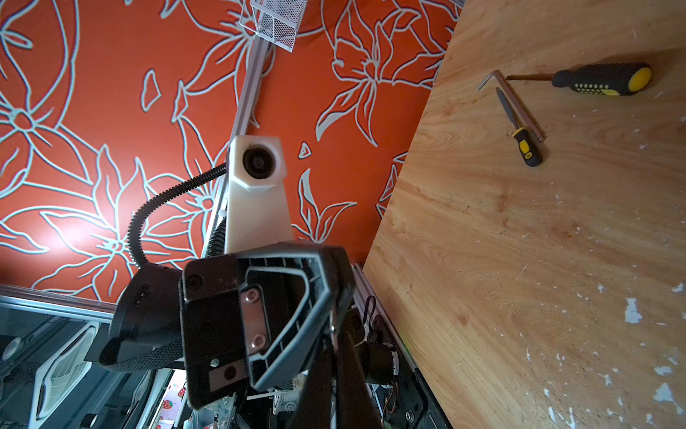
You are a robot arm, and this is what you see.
The distance between the lens and the spot at pixel 339,398 is 2.7 inches.
For the spot at pixel 302,145 versus the spot at pixel 542,334, the deeper object is the spot at pixel 302,145.
The spot at pixel 144,101 has a depth from the camera of 21.5 inches.
